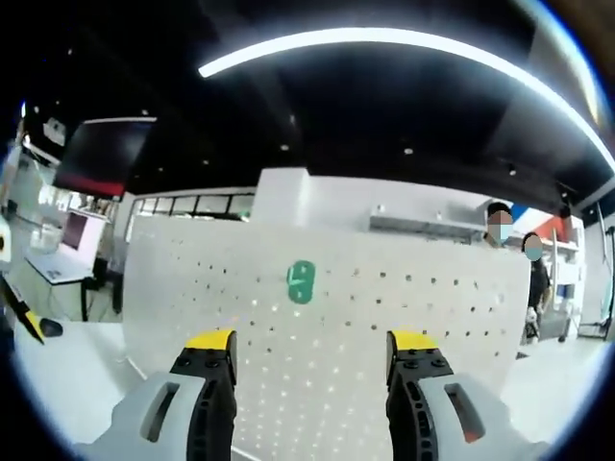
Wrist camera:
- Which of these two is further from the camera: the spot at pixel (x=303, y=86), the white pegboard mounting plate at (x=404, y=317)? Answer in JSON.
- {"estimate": "spot at pixel (x=303, y=86)"}
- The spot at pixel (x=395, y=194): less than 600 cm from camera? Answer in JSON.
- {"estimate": true}
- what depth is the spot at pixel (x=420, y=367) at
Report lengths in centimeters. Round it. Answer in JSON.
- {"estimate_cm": 6}
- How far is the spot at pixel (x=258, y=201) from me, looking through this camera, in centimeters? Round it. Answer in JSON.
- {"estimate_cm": 298}
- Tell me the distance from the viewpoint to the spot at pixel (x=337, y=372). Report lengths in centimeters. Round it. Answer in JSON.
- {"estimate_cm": 17}
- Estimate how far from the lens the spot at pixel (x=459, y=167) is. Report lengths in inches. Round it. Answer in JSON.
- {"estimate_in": 79}
